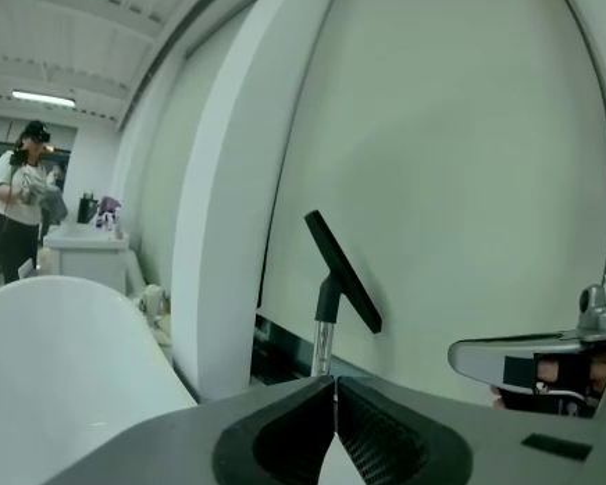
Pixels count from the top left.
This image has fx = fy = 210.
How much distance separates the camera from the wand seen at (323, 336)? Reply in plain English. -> The estimated depth of the wand seen at (323, 336) from the camera is 319 mm.
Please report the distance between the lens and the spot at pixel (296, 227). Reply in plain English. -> The photo places the spot at pixel (296, 227) at a depth of 565 mm.
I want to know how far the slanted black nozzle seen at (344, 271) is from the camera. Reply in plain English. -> The depth of the slanted black nozzle seen at (344, 271) is 359 mm.
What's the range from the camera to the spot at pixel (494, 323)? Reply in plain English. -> The spot at pixel (494, 323) is at a depth of 265 mm.
